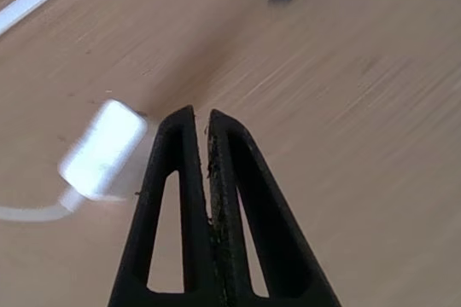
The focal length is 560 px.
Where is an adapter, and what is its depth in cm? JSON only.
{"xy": [104, 151], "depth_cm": 33.0}
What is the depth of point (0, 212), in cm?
37.2
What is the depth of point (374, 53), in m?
0.384
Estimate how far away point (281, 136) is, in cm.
36.9
